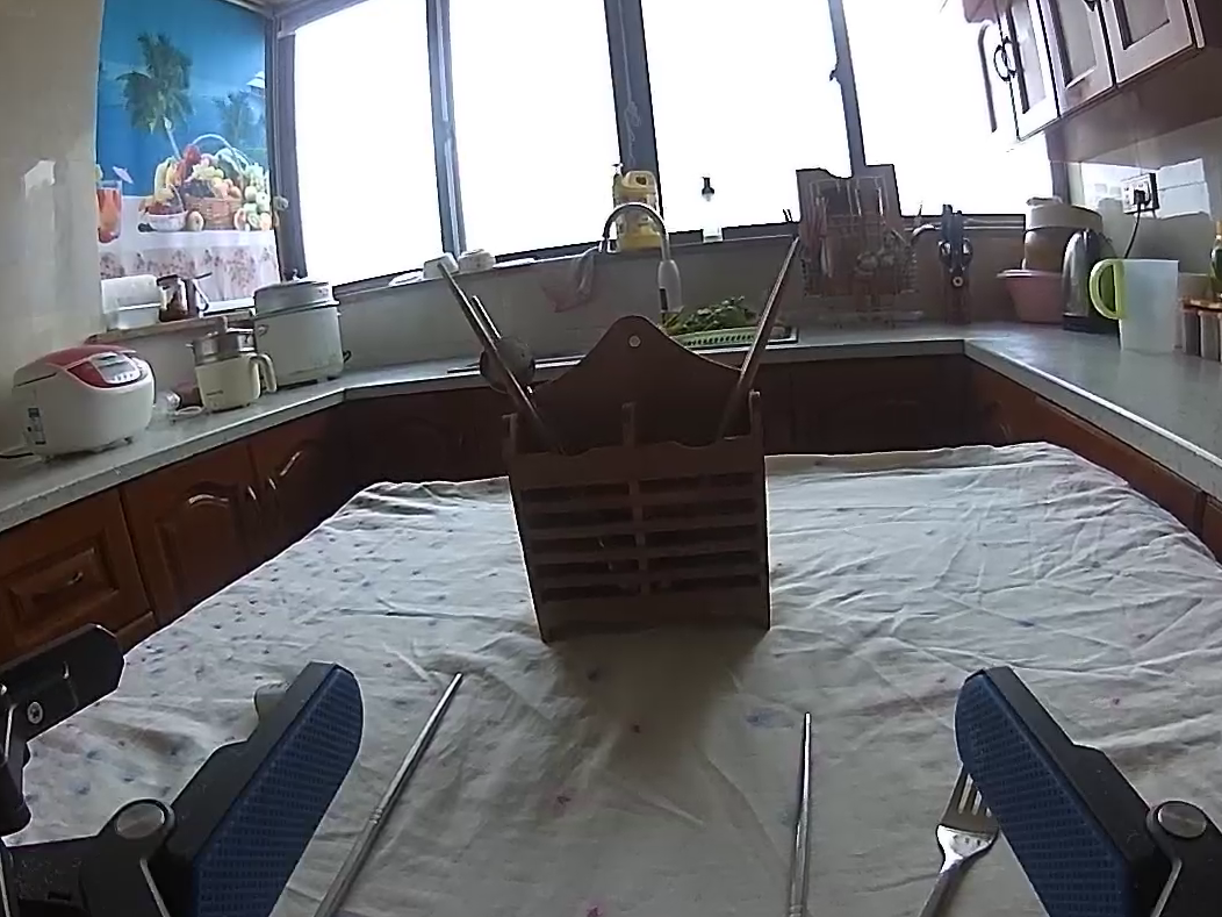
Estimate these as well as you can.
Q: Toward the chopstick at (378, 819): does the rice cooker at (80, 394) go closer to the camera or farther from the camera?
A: Closer.
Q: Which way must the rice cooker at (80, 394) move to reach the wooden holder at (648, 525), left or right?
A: Right.
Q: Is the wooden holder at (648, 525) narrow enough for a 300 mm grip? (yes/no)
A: Yes.
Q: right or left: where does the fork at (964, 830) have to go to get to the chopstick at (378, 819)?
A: Left.
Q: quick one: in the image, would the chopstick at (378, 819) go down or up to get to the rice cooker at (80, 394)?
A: Up.
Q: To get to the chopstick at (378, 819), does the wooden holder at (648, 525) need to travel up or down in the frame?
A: Down.
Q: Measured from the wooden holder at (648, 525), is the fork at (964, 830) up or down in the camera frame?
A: Down.
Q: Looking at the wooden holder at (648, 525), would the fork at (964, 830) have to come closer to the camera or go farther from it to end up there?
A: Farther.
